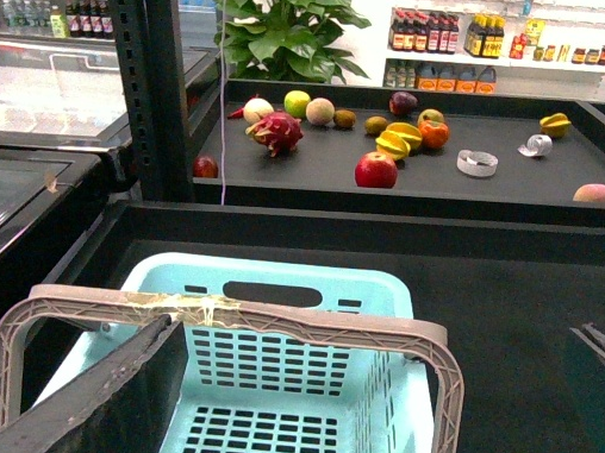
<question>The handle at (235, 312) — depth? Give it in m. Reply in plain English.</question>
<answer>The distance from the camera to the handle at (235, 312) is 0.278 meters.</answer>
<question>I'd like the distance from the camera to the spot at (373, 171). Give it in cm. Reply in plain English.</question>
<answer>The spot at (373, 171) appears at a camera distance of 106.3 centimeters.</answer>
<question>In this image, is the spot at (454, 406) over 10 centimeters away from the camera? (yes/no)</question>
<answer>Yes</answer>
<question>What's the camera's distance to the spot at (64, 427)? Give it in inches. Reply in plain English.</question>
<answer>The spot at (64, 427) has a depth from the camera of 2.6 inches.</answer>
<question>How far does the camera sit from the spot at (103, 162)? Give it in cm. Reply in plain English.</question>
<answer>The spot at (103, 162) sits 84.0 centimeters from the camera.</answer>
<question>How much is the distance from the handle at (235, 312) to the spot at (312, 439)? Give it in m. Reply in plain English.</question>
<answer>The straight-line distance between the handle at (235, 312) and the spot at (312, 439) is 0.344 meters.</answer>
